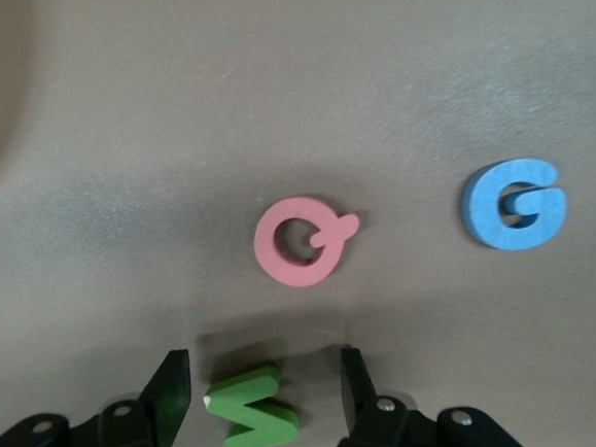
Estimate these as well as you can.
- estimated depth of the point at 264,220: 14.4cm
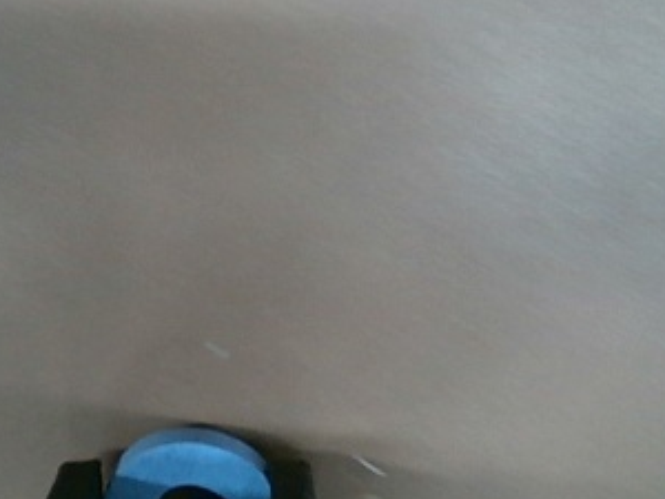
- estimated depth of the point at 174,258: 15.4cm
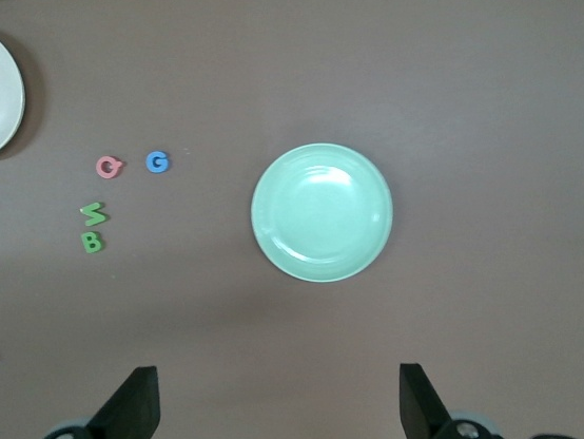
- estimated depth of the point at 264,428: 63.7cm
